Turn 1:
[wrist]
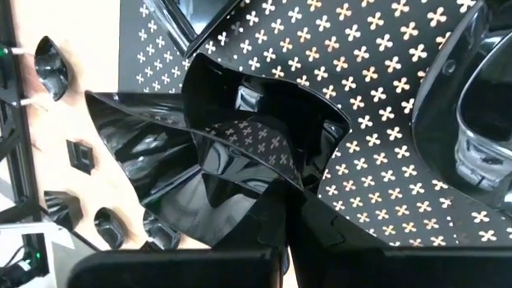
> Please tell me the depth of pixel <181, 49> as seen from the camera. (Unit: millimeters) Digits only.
163
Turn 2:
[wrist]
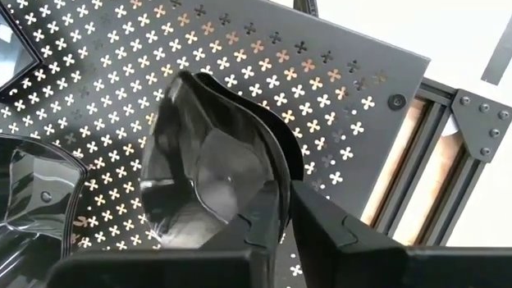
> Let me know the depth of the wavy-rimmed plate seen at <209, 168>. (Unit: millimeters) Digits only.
146
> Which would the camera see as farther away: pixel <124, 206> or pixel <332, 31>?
pixel <124, 206>
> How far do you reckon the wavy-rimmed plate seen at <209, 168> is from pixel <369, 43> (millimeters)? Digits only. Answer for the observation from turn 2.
114
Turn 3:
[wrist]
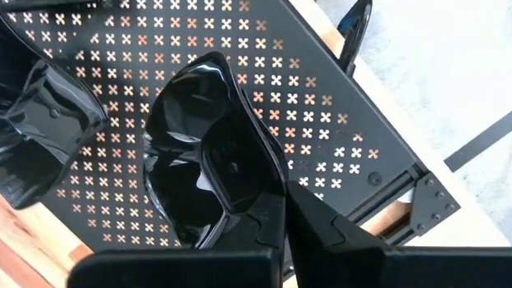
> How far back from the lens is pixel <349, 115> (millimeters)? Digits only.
173
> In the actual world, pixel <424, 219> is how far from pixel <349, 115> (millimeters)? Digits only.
225
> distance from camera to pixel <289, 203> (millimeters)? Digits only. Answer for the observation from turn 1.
86
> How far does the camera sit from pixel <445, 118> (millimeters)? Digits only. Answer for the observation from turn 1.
107
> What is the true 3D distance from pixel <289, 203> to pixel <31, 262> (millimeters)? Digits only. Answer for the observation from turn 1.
1045
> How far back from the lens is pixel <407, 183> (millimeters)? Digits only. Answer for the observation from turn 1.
143
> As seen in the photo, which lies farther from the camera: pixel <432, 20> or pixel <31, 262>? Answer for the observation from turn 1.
pixel <31, 262>
